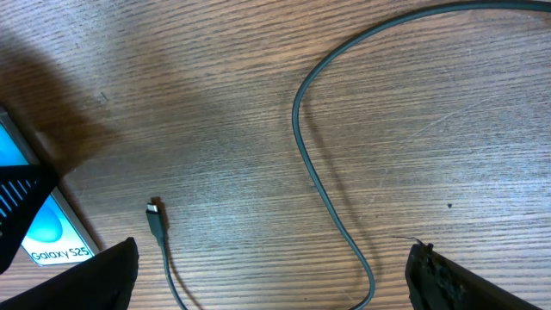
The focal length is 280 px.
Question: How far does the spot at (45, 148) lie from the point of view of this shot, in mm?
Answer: 204 mm

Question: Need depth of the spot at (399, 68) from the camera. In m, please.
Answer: 0.151 m

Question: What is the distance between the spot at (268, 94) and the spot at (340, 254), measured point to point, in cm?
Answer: 13.3 cm

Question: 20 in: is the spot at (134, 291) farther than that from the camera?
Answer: no

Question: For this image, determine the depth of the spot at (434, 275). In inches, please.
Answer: 3.1 in

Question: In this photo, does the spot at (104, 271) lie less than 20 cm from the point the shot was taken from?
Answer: yes

